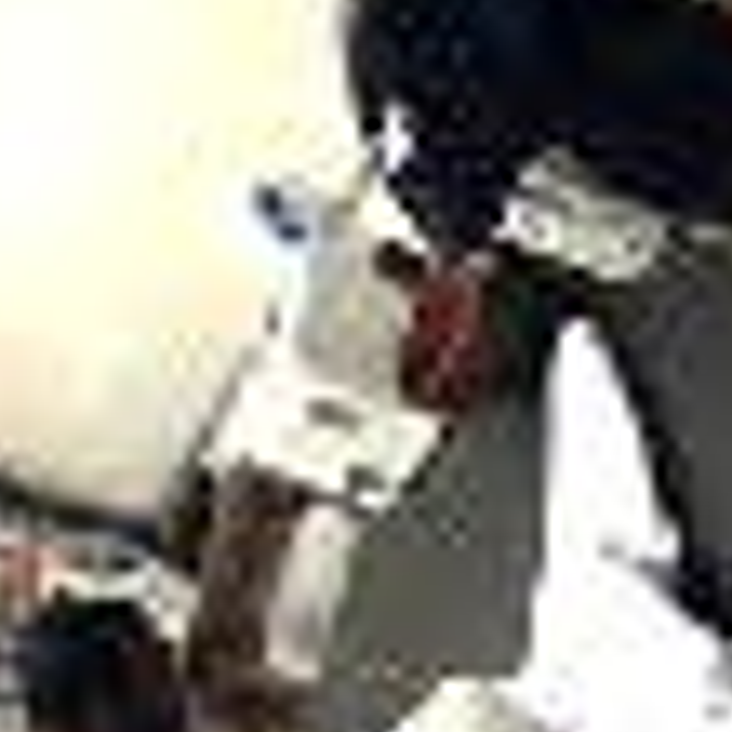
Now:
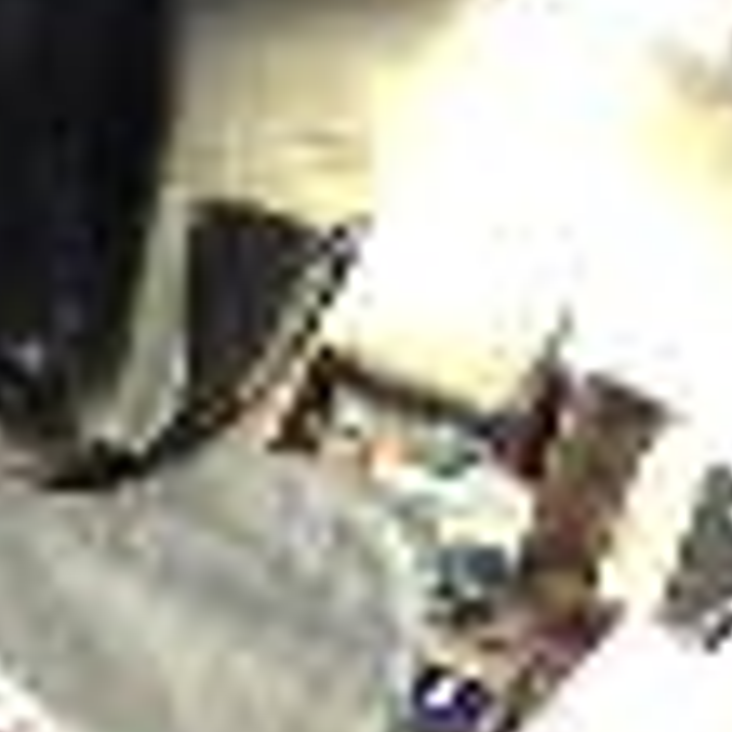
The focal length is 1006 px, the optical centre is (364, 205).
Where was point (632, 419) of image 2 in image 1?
[283, 508]
